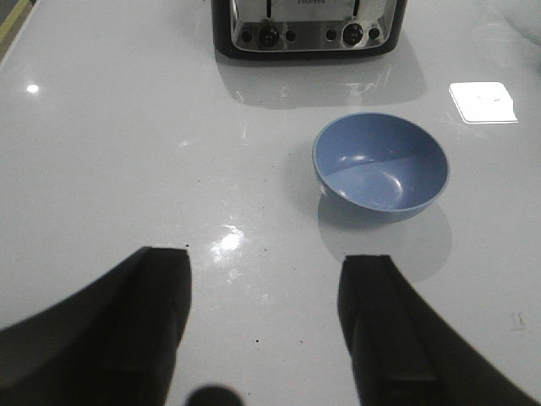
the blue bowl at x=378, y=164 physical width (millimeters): 133
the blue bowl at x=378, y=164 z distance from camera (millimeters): 475
